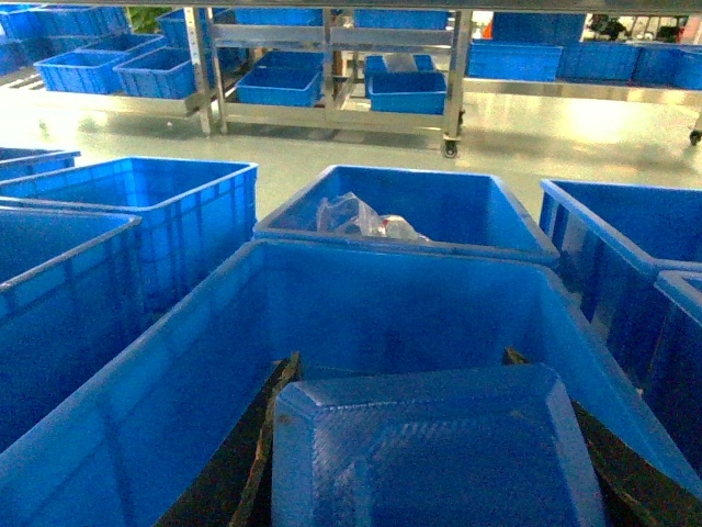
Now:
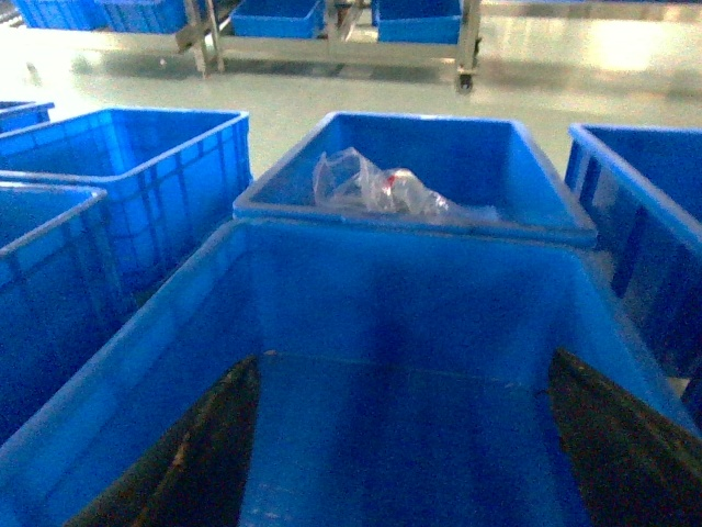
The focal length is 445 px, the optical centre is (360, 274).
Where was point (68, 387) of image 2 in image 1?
[136, 343]
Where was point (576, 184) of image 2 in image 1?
[548, 229]
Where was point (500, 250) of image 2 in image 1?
[479, 267]
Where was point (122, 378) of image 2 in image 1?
[172, 345]
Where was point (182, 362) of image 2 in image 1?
[212, 348]
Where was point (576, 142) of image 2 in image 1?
[546, 193]
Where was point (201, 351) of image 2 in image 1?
[225, 344]
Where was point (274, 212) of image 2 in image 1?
[288, 235]
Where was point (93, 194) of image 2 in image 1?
[130, 220]
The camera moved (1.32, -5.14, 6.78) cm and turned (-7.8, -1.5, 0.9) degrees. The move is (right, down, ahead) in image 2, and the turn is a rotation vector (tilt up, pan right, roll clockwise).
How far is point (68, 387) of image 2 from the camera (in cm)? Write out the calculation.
Same point in image 1: (136, 343)
Lens distortion: small
With the camera's turn undone = (136, 343) rotated by (7.8, 1.5, -0.9) degrees = (154, 285)
Disparity in y = 285 - 387 = -102 px
Pixels from centre = 285 - 274 = 11 px
Depth = (focal length · move down - pixels from centre · move ahead) / disparity = (445 · (-5.14) - 11 · 6.78) / (-102) = (-2287.3 - 74.58) / (-102) = -2361.88 / (-102) = 23.2 cm
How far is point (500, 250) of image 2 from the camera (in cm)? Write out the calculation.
Same point in image 1: (479, 267)
Lens distortion: small
With the camera's turn undone = (479, 267) rotated by (7.8, 1.5, -0.9) degrees = (492, 204)
Disparity in y = 204 - 250 = -46 px
Pixels from centre = 204 - 274 = -70 px
Depth = (focal length · move down - pixels from centre · move ahead) / disparity = (445 · (-5.14) - (-70) · 6.78) / (-46) = (-2287.3 - (-474.6)) / (-46) = -1812.7 / (-46) = 39.4 cm
